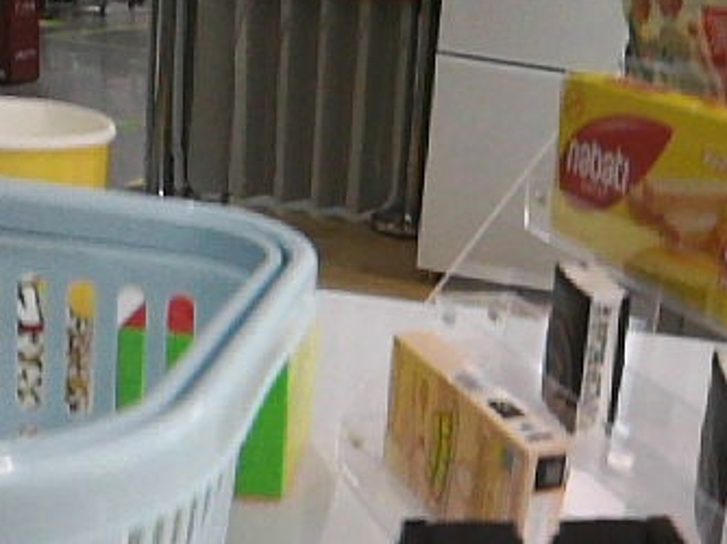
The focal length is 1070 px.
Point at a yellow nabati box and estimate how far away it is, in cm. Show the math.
Location: (715, 203)
Edge pixels: (678, 297), (723, 105)
Apparent span = √((723 - 678)² + (297 - 105)²) = 197 px
Physical span ≈ 9.6 cm
Depth = focal length · physical span / apparent span = 1070 · 9.6 / 197 = 52.1 cm
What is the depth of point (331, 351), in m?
0.79
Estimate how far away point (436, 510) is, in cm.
56.7
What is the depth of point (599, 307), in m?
0.51
